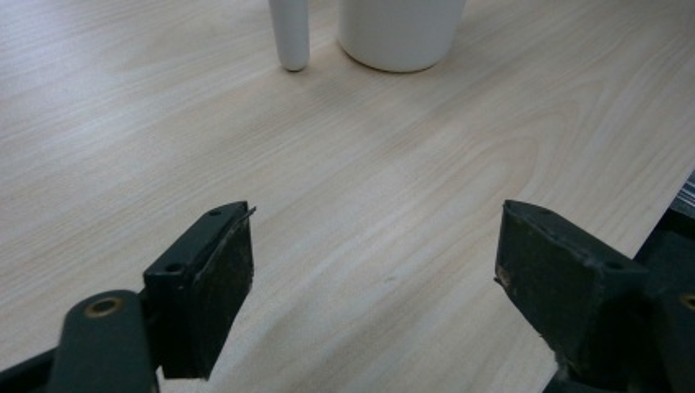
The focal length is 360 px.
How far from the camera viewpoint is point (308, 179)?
15.9 centimetres

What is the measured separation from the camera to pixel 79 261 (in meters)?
0.131

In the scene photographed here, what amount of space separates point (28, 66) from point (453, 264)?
243mm

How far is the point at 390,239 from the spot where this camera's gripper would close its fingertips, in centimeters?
3.3

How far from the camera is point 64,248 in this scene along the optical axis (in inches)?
5.28

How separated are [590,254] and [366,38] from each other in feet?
0.533

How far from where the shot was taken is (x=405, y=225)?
14.8 centimetres

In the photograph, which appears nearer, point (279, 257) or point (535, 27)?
point (279, 257)

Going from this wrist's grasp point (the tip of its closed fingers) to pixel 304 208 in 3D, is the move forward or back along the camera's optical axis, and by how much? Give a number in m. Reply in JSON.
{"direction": "forward", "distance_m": 0.037}

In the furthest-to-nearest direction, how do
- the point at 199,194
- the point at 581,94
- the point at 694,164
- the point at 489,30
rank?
the point at 489,30, the point at 581,94, the point at 694,164, the point at 199,194

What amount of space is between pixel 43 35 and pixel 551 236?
282 millimetres

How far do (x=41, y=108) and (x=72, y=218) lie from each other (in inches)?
2.97

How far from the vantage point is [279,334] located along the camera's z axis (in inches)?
4.74

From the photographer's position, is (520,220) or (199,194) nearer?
(520,220)

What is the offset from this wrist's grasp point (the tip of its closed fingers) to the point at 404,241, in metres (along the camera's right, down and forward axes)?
(0.013, 0.011, 0.030)

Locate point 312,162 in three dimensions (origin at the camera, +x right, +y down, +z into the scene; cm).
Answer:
(-1.6, -1.6, 16.5)

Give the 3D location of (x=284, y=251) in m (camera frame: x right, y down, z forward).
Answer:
(-0.025, 0.021, 0.139)

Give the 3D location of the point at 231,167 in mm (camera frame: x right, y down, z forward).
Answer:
(-52, -13, 161)

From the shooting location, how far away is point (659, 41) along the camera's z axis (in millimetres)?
244

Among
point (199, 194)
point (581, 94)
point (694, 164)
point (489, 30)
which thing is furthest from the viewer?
point (489, 30)

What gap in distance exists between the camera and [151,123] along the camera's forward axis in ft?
0.571

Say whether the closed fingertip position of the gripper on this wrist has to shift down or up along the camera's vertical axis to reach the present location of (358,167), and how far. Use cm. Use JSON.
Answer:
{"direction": "up", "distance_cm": 2.1}

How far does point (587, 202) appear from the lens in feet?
0.526

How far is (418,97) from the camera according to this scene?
0.196 metres

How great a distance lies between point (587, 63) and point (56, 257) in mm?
297

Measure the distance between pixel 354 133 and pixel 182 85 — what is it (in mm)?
98

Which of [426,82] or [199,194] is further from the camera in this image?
[426,82]
